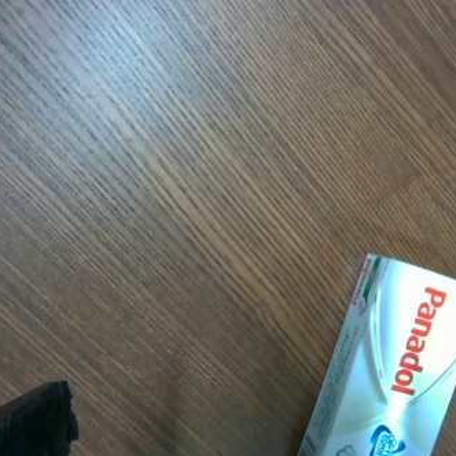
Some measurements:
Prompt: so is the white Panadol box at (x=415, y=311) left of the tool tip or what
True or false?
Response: False

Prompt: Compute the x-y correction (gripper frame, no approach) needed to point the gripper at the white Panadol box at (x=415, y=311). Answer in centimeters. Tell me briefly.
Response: Move 5.4 centimeters right and 3.5 centimeters down.

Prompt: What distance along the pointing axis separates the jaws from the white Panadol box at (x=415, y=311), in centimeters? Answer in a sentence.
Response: The along-axis distance from the fingertips to the white Panadol box at (x=415, y=311) works out to 8.8 centimeters.

